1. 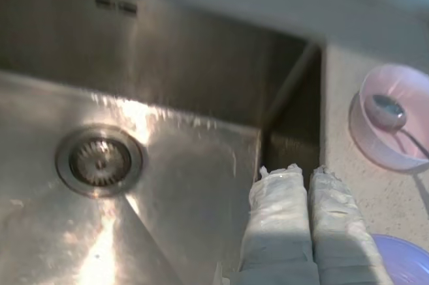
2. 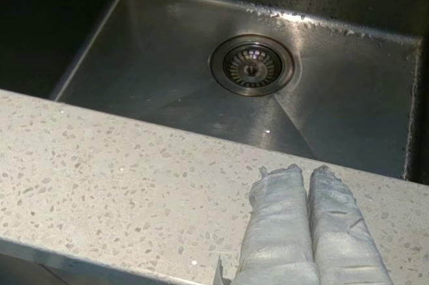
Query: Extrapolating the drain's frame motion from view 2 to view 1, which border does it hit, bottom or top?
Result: Bottom.
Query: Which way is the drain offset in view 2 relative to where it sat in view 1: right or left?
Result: Right.
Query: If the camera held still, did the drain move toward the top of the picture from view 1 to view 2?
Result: Yes.
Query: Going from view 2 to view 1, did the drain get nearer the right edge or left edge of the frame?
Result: Left edge.
